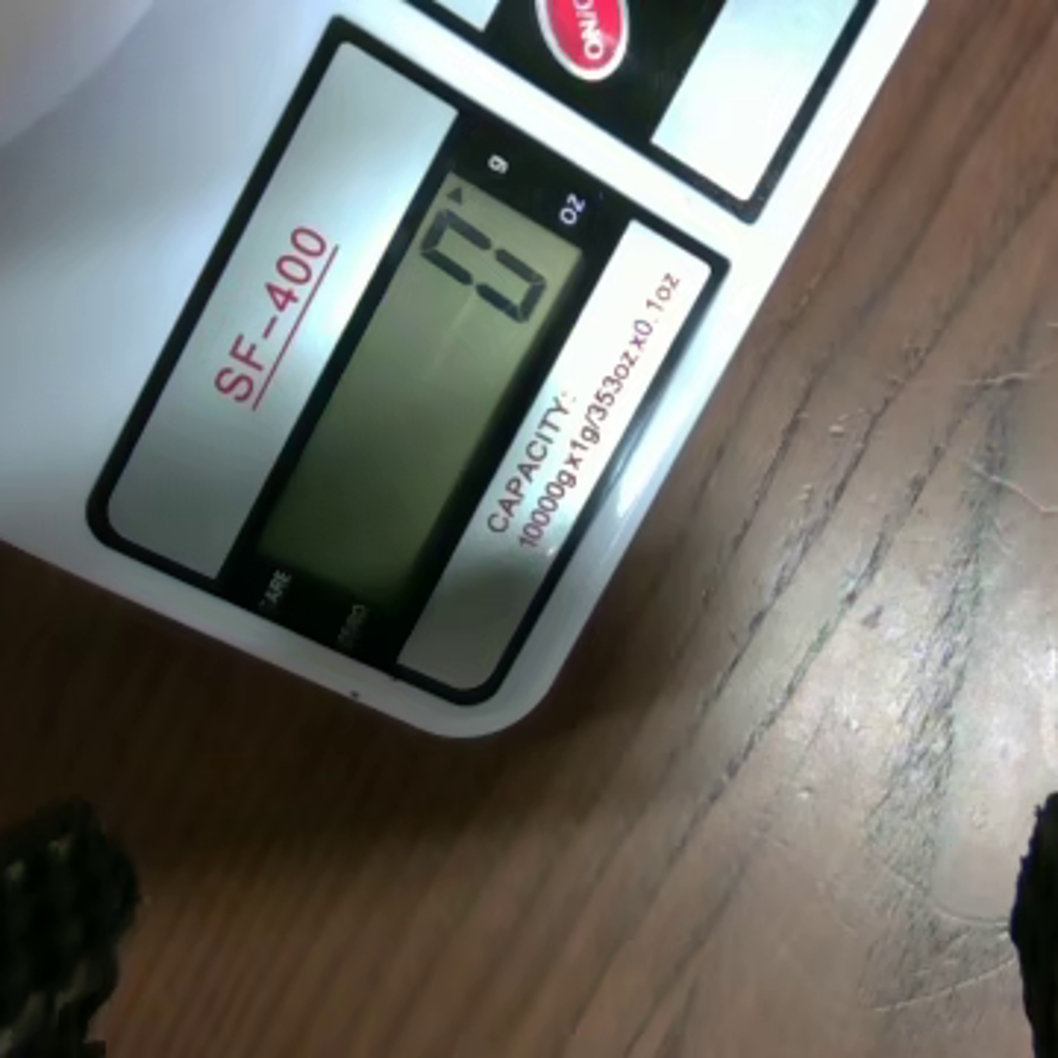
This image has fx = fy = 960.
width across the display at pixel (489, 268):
1.9 centimetres
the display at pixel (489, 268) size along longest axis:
5.2 centimetres
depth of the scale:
11.6 centimetres
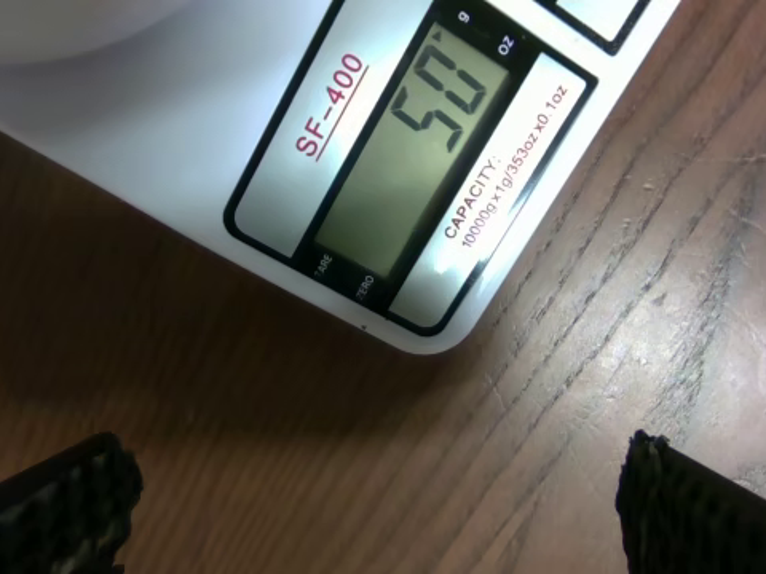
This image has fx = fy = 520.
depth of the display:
11.1 centimetres
